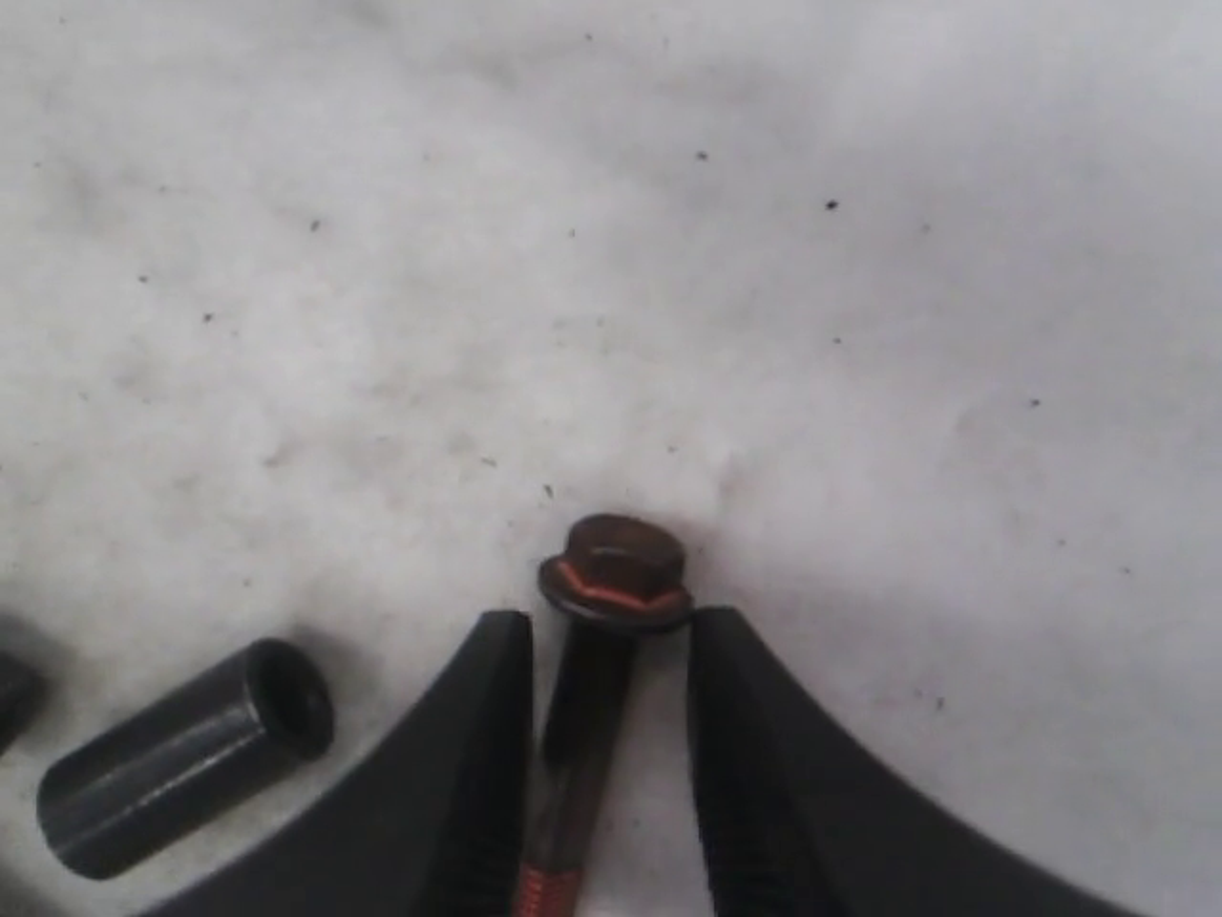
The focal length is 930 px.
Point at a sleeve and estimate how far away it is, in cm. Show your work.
Location: (182, 765)
Edges: (152, 706), (216, 814)
Apparent size = √((216 − 152)² + (814 − 706)²) = 126 px
Physical size ≈ 1.7 cm
Depth = focal length × physical size ÷ apparent size = 930 × 1.7 ÷ 126 = 12.5 cm
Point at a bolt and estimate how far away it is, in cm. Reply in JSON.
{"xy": [611, 570], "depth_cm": 12.1}
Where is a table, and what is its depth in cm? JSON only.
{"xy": [802, 266], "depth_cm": 12.7}
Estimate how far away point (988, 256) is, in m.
0.126
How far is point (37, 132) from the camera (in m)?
0.128
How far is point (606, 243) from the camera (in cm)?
12.7
